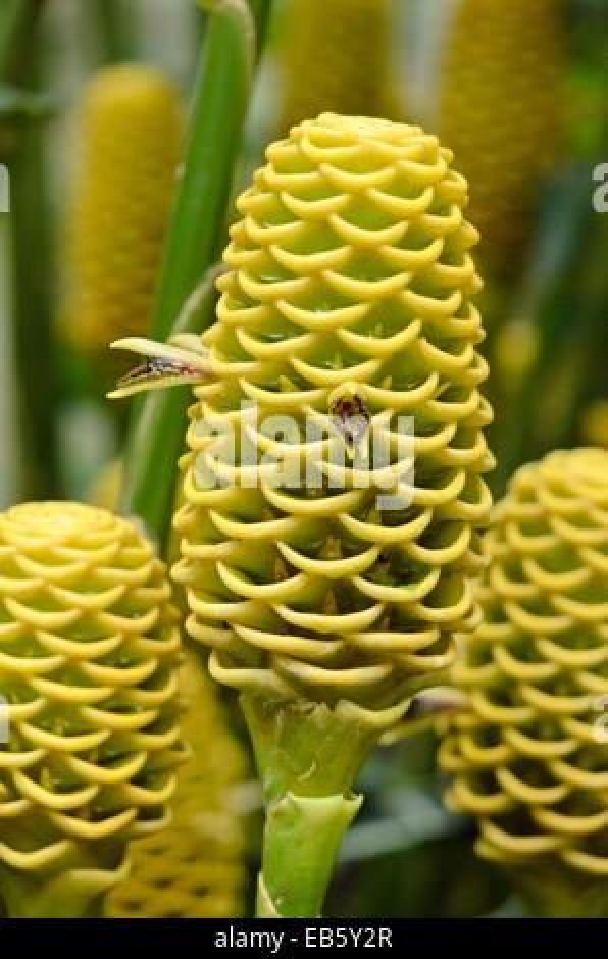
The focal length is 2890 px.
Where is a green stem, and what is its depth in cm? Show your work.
Position in the image: (305, 796)
Edges: (294, 917), (311, 702)
Size in the image = √((311 - 294)² + (917 - 702)²) = 216 px
Physical size ≈ 6.3 cm
Depth = focal length · physical size / size in the image = 2890 · 6.3 / 216 = 84.3 cm
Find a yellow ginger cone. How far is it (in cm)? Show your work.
Position in the image: (358, 519)
Edges: (296, 911), (364, 121)
Size in the image = √((364 - 296)² + (911 - 121)²) = 793 px
Physical size ≈ 22.1 cm
Depth = focal length · physical size / size in the image = 2890 · 22.1 / 793 = 80.5 cm
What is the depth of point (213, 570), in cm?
82.2
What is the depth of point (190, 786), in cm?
98.4
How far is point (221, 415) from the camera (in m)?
0.81
